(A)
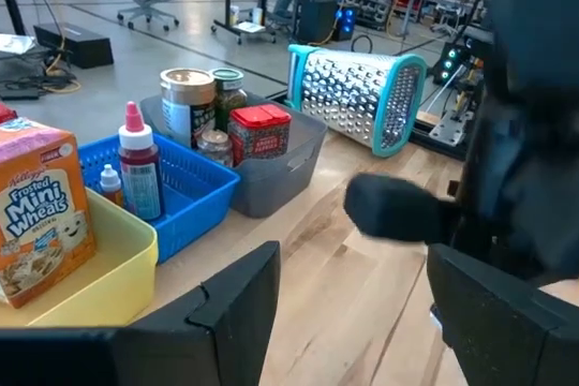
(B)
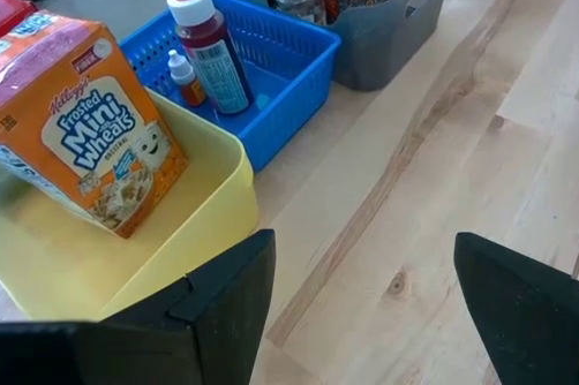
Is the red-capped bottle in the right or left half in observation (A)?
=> Left.
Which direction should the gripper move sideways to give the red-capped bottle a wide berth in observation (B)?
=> Right.
